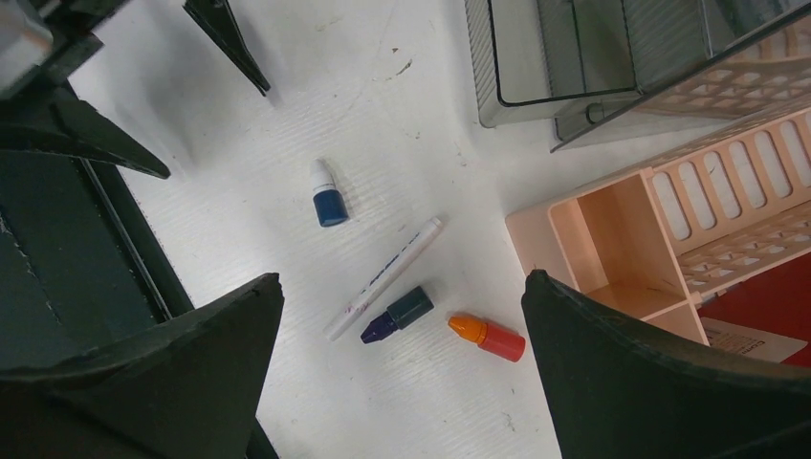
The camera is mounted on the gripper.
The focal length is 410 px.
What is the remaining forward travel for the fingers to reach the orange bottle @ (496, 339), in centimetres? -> 5 cm
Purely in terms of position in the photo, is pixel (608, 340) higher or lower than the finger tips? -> Lower
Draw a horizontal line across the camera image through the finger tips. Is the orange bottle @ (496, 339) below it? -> Yes
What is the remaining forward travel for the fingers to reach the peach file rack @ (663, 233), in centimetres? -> 7 cm
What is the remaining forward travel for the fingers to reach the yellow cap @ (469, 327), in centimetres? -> 6 cm
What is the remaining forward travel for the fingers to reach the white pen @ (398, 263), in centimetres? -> 10 cm
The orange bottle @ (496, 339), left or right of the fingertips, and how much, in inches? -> Right: 3 in
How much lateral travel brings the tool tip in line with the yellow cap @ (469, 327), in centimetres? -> Right: 5 cm
